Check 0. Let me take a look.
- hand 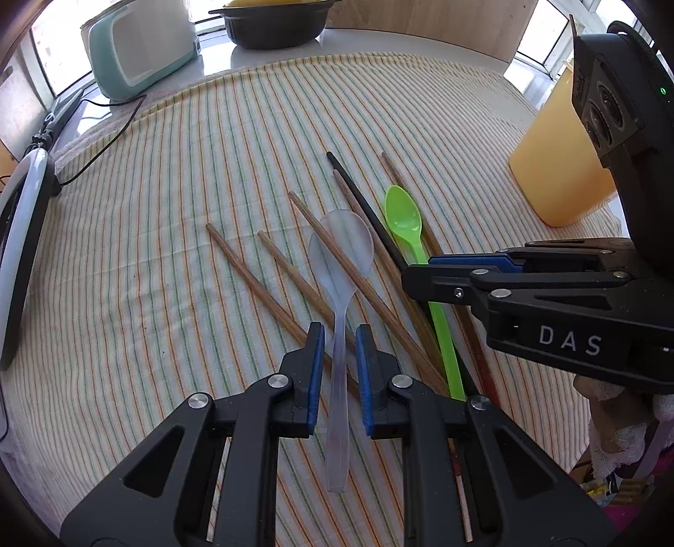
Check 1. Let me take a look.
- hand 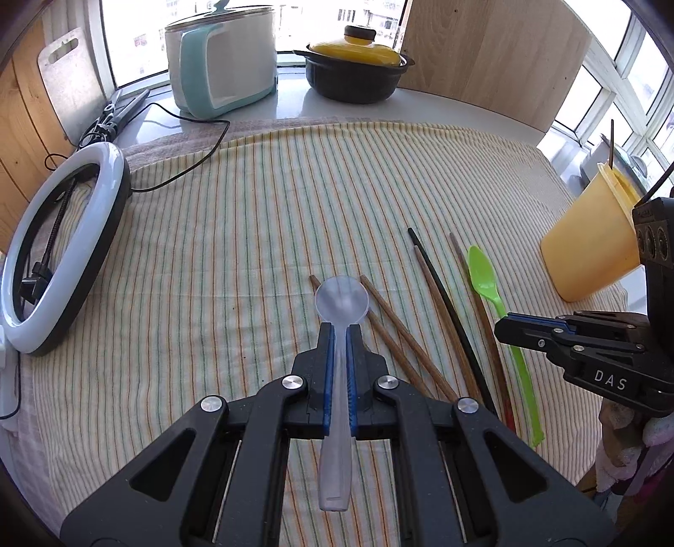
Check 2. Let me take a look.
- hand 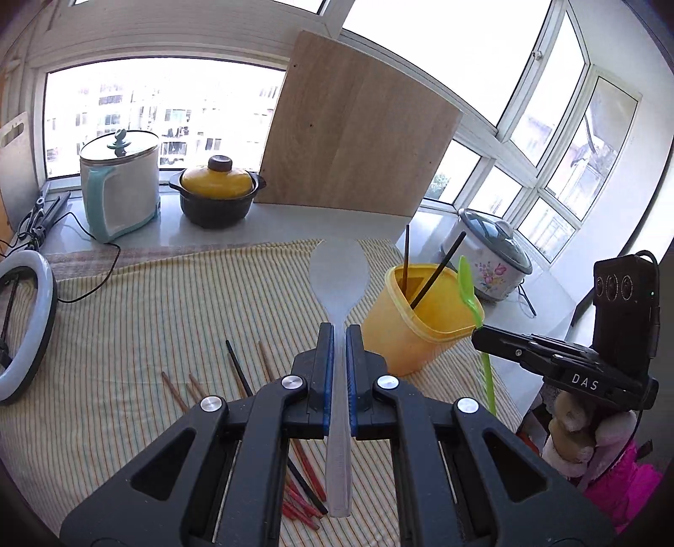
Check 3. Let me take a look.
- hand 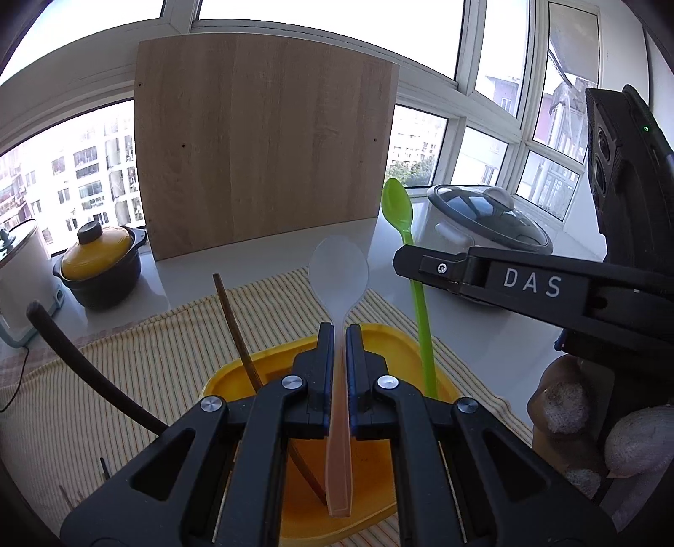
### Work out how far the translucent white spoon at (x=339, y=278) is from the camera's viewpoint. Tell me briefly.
Around 13.8 centimeters.

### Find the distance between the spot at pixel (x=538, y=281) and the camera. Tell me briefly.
It's about 5.0 centimeters away.

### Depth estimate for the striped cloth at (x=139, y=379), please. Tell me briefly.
About 22.2 centimeters from the camera.

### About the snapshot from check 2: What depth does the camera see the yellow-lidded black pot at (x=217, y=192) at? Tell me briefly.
About 41.4 centimeters.

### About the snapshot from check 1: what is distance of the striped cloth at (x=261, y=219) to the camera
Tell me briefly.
The striped cloth at (x=261, y=219) sits about 21.0 centimeters away.

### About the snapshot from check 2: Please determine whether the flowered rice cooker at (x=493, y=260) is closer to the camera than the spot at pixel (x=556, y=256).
Yes

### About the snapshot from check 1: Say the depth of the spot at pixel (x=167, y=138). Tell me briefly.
25.5 centimeters, roughly.

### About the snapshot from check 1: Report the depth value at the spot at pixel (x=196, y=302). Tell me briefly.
Around 16.8 centimeters.

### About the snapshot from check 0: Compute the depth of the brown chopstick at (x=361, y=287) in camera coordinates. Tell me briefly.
14.4 centimeters, roughly.

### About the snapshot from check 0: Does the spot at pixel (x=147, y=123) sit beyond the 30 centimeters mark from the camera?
No

